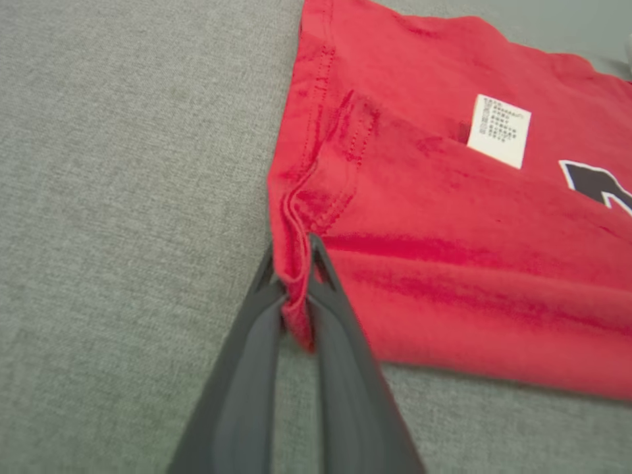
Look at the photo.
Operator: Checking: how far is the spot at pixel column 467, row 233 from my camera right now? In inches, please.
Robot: 5.2
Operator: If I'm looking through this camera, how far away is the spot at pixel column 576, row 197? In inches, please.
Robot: 5.9
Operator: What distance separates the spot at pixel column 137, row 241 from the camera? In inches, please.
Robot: 4.1
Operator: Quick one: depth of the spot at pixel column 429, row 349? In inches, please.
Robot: 4.4
